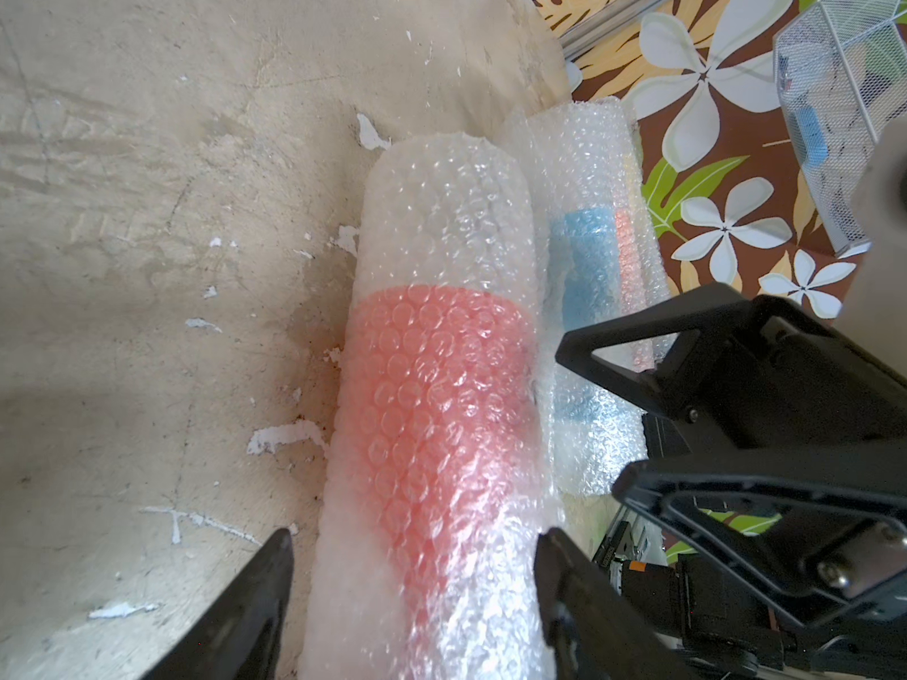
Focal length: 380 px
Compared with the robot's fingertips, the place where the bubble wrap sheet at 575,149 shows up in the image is higher.
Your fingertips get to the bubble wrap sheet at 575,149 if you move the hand 127 mm right, 74 mm up and 279 mm forward.
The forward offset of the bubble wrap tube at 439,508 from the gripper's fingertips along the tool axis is 29 mm.
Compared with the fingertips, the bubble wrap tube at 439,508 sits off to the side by 7 mm right.
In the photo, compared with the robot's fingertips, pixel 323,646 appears lower.
